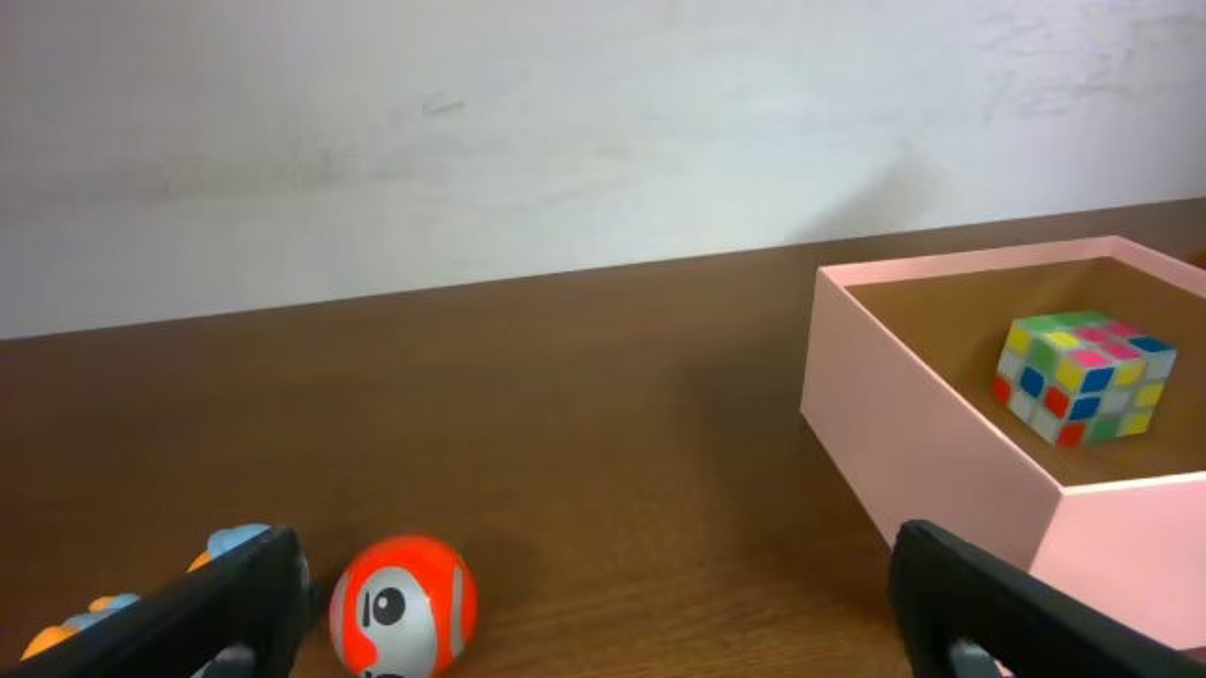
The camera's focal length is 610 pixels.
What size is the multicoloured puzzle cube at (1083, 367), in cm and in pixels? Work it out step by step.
True size ≈ 7.9 cm
Endpoints: (1054, 441), (1104, 315)
Apparent size = √((1104 − 1054)² + (441 − 315)²) = 136 px
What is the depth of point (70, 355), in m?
0.548
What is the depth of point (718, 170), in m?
0.608
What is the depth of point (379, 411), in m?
0.435
